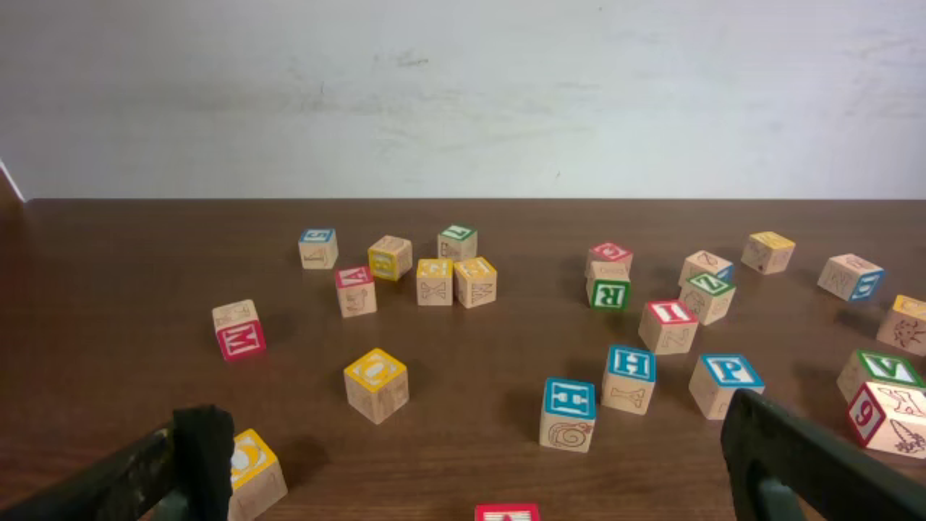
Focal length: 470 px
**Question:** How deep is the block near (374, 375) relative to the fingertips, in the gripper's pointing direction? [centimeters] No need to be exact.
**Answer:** About 17cm.

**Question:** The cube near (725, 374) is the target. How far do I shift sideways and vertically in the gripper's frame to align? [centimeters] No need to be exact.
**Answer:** 17cm to the right / 13cm down.

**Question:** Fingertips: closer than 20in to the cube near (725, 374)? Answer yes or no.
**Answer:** Yes.

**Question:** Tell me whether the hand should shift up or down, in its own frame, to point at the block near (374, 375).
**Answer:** Down.

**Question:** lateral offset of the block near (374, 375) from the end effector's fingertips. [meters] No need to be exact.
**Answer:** 0.06m to the left.

